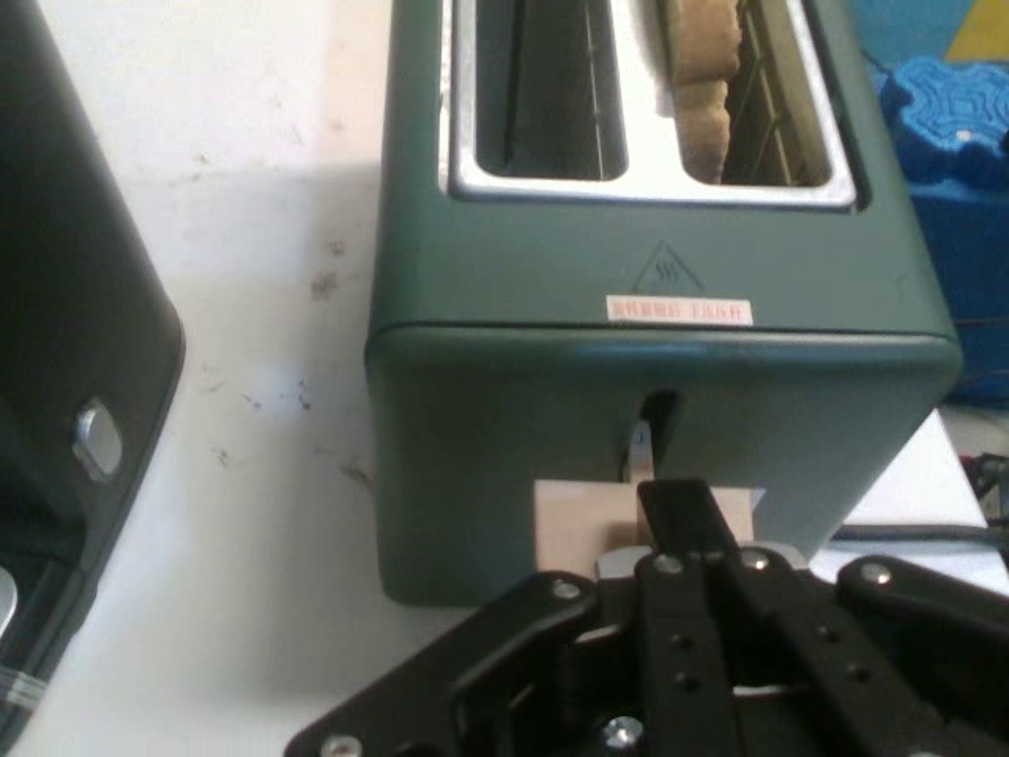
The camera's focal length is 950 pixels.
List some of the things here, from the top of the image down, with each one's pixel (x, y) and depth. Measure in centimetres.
- bread slice: [703, 37]; 22.5 cm
- bread slice: [702, 117]; 23.5 cm
- blue plastic object: [949, 126]; 77.5 cm
- green toaster: [552, 279]; 20.0 cm

